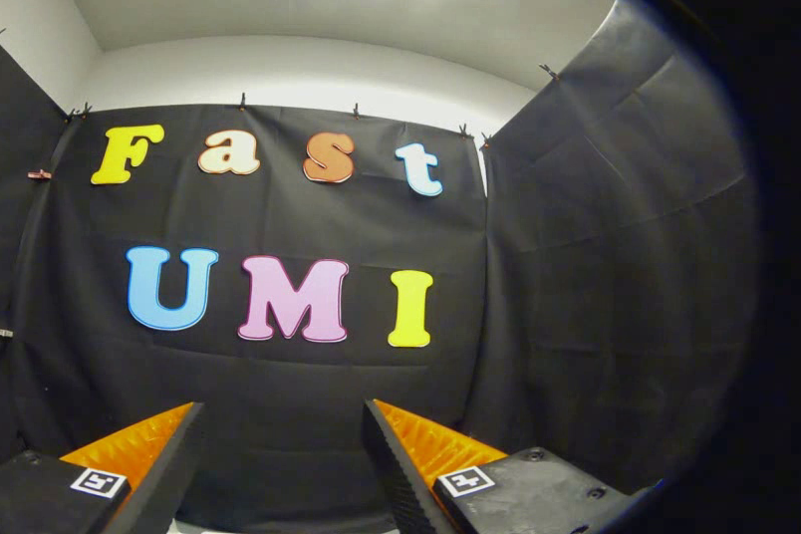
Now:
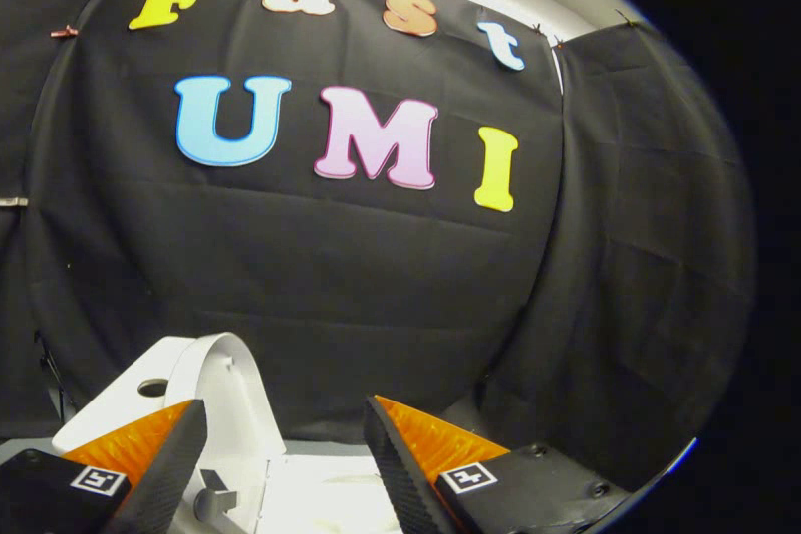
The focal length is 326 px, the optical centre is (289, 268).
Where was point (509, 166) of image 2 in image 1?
[424, 304]
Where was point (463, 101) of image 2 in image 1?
[376, 247]
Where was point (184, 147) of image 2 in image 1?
[134, 312]
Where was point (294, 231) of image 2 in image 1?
[223, 383]
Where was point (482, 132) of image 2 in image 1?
[394, 277]
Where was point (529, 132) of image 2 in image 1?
[446, 261]
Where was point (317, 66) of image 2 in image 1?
[241, 233]
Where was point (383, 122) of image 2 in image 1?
[296, 286]
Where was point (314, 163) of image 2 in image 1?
[237, 328]
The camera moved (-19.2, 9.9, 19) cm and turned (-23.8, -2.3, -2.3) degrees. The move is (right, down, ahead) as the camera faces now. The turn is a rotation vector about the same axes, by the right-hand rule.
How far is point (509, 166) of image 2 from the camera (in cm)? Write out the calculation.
Match in image 1: (424, 304)
Lens distortion: too large to triangulate
Estimated depth ≈ 83.8 cm
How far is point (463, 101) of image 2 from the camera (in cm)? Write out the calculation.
Match in image 1: (376, 247)
Lens distortion: too large to triangulate
Estimated depth ≈ 79.9 cm
